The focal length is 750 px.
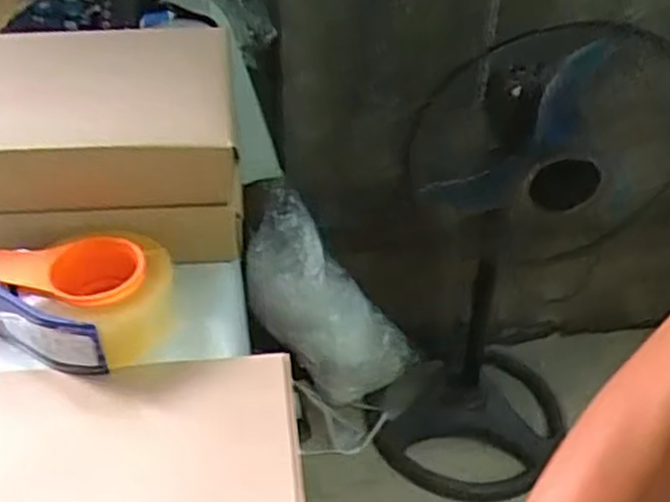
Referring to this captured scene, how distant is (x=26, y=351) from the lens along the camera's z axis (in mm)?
613

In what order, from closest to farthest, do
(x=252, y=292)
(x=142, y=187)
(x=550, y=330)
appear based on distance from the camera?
(x=142, y=187)
(x=252, y=292)
(x=550, y=330)

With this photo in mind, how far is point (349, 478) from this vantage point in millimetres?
1529

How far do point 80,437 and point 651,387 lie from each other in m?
0.41

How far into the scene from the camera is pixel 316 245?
1.52m

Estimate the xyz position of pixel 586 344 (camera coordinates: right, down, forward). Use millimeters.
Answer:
(633, 235, 1912)

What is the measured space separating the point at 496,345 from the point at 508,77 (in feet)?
2.66

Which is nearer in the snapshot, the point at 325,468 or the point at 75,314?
the point at 75,314

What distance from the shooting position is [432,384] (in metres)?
1.70

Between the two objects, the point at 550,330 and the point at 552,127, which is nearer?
the point at 552,127

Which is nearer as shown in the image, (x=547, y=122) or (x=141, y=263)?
(x=141, y=263)

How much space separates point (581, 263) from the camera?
55.28 inches

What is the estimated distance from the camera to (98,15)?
112.8cm

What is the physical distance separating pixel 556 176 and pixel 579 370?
35.77 inches

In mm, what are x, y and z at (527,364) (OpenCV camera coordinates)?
(474, 280, 1871)

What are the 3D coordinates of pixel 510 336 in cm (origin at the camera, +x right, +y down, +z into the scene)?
(44.6, 21.6, 192.0)

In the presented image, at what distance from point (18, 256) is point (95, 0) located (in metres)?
0.63

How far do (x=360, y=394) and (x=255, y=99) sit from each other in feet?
2.25

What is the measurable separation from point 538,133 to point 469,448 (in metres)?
0.78

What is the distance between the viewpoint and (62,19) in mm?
1101

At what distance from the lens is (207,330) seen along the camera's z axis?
68.1cm

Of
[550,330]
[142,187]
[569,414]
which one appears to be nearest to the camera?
[142,187]

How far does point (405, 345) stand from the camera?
1705 mm
